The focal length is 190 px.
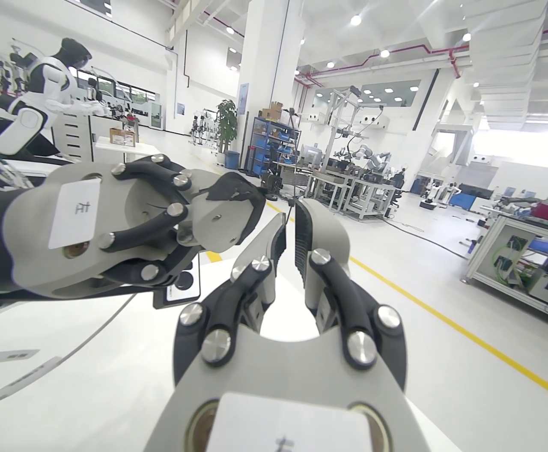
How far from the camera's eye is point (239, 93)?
5.663m

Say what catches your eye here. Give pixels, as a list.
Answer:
- loose cable (88,340)
- tie (291,205)

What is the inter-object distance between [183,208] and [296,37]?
7219mm

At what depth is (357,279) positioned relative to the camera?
1.990 metres

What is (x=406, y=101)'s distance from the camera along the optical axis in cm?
750.4

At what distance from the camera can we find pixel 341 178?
4263 mm

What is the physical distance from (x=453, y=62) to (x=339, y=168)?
6686mm

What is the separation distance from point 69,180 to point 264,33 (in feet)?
21.728

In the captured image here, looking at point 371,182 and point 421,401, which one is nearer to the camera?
point 421,401

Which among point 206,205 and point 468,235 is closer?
point 206,205

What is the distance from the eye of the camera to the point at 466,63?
671.3 centimetres

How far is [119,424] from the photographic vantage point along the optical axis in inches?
10.45

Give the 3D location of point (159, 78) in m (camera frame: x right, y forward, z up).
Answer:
(-4.504, 6.574, 4.569)

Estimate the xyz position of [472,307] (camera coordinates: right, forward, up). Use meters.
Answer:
(1.911, 1.998, -1.007)

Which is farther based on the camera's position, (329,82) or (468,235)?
(329,82)

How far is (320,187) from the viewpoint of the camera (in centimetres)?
477.0

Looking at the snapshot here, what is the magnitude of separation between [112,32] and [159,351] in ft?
29.847

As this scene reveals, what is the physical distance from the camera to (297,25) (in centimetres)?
528.7
